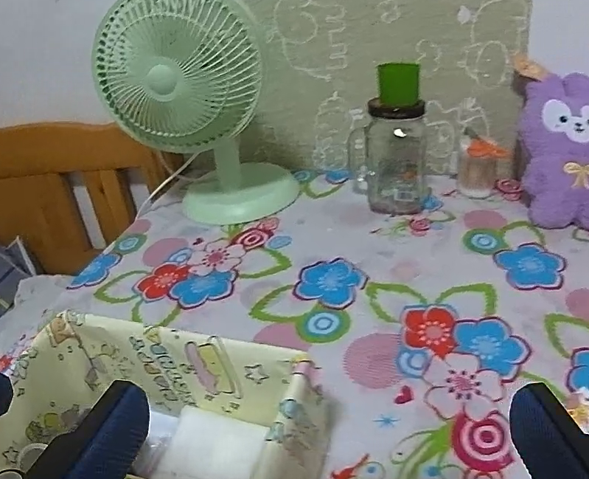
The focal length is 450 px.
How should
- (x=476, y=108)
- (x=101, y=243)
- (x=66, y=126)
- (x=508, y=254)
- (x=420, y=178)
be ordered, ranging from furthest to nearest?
(x=101, y=243)
(x=66, y=126)
(x=476, y=108)
(x=420, y=178)
(x=508, y=254)

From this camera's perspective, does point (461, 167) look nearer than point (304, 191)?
Yes

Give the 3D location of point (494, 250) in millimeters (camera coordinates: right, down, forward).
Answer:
(226, 11, 480)

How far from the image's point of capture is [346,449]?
29.5 centimetres

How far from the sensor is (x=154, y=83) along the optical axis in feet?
1.534

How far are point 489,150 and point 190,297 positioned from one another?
407 mm

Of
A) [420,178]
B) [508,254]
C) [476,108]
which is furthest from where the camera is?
[476,108]

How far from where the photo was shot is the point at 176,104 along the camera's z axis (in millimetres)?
483

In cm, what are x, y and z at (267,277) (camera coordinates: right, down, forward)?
(-2.9, 4.0, 48.9)

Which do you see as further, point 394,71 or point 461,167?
point 461,167

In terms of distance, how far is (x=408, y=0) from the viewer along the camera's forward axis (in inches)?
22.01

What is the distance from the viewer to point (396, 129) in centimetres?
52.1

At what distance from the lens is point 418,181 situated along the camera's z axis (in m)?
0.547

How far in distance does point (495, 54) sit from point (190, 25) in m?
0.412

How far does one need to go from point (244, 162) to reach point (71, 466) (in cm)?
71.7

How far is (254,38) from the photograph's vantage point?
1.496 feet

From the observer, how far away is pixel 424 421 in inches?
12.04

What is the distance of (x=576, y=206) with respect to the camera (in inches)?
18.93

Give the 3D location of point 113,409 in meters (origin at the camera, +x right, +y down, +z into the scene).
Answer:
(-0.043, 0.039, 0.094)

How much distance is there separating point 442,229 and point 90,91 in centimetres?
67.4

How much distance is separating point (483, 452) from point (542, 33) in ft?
1.803

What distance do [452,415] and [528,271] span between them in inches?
8.38

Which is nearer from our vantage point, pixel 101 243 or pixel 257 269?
pixel 257 269
